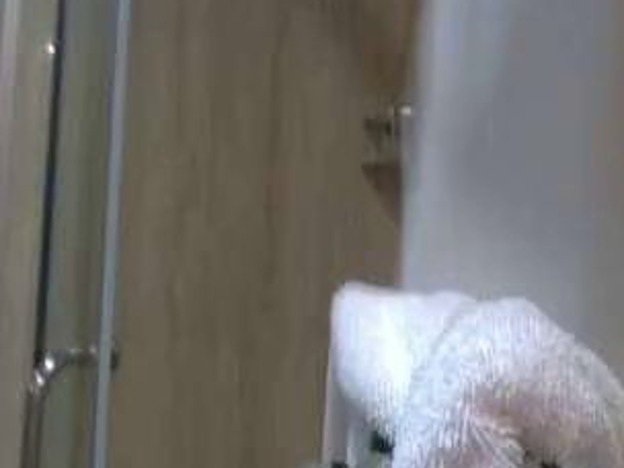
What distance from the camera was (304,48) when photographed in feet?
4.09

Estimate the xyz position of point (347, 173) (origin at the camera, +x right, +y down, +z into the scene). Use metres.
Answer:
(0.072, -0.090, 1.290)

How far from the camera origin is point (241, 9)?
3.880 feet

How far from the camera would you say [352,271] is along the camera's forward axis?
4.197 feet

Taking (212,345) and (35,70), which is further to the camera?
(212,345)

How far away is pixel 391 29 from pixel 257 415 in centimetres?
62.5

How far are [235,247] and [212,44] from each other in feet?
0.86

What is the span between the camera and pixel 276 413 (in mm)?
1196

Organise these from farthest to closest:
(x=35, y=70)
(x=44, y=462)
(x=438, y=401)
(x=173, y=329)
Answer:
(x=173, y=329), (x=35, y=70), (x=44, y=462), (x=438, y=401)

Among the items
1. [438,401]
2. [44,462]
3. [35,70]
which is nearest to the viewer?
[438,401]

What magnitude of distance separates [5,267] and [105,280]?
1.427ft

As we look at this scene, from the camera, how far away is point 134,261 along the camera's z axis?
1.09 metres

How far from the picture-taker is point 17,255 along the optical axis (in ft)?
3.25

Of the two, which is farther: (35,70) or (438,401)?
(35,70)

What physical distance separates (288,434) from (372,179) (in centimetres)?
40.0

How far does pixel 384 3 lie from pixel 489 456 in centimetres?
123.9

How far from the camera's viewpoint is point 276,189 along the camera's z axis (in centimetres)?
121.5

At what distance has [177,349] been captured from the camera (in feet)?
3.68

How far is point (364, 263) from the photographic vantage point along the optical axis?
1.30 meters

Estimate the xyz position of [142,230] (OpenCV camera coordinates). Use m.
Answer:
(-0.263, -0.005, 1.098)

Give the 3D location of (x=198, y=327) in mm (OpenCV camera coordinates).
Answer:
(-184, 114, 1137)

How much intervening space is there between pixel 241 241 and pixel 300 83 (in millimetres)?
248
